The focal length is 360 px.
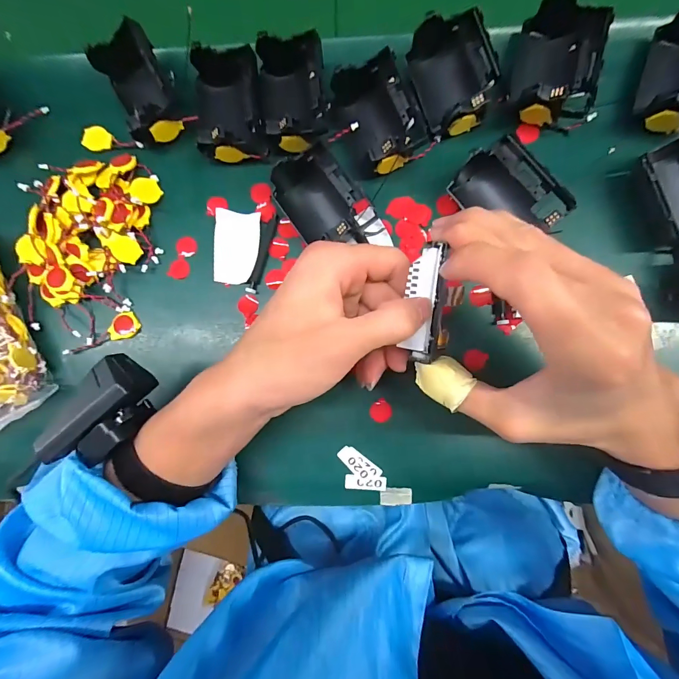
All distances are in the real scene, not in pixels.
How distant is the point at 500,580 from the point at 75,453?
0.39 meters

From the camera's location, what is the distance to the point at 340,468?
27.0 cm

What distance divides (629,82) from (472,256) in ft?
0.80

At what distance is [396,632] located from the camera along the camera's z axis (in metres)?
0.25

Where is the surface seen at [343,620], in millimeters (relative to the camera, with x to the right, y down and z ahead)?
(2, 176, 226)

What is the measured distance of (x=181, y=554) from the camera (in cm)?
80.8

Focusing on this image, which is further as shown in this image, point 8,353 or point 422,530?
point 422,530

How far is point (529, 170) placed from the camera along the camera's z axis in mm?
254

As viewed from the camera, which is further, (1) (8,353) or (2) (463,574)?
(2) (463,574)

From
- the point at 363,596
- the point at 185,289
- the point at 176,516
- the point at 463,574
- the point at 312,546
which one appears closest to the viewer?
the point at 176,516

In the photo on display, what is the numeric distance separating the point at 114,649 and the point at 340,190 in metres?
0.33

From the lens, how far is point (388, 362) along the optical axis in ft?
0.75

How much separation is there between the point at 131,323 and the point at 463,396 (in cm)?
24.9

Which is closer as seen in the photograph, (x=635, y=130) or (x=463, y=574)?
(x=635, y=130)

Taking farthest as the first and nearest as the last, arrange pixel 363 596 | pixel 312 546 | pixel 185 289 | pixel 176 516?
pixel 312 546
pixel 185 289
pixel 363 596
pixel 176 516

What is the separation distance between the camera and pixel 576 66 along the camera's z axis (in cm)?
25.4

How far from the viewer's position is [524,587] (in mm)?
366

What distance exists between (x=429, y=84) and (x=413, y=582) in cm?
38.2

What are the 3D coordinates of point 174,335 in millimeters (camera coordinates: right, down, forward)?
(-129, -3, 284)

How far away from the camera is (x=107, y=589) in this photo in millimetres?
233

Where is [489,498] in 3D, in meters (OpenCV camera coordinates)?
(0.173, 0.184, 0.417)

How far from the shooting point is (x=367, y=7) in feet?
2.23

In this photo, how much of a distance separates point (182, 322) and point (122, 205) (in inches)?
3.80
